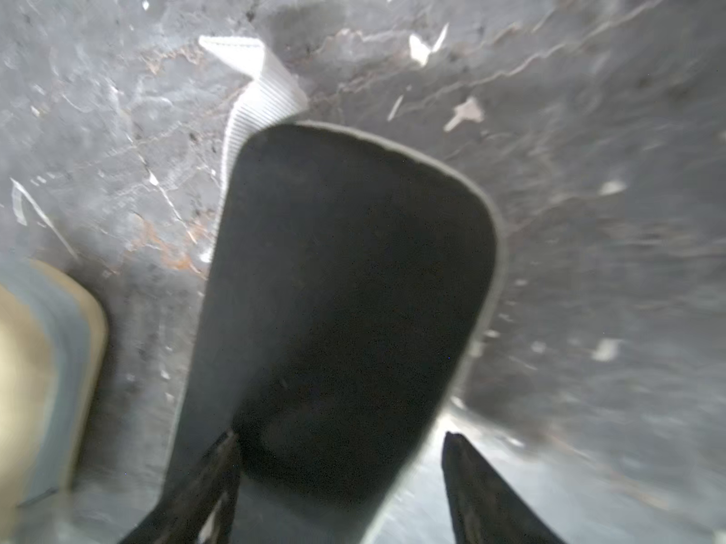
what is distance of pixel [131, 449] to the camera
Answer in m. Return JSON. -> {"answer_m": 0.177}
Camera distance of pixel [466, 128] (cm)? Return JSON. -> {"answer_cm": 10.1}
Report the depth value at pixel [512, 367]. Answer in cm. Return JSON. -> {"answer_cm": 10.8}
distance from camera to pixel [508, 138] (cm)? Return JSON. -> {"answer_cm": 9.8}
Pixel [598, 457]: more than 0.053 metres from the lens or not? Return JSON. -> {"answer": true}
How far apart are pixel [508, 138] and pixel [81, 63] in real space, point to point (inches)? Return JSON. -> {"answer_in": 7.8}
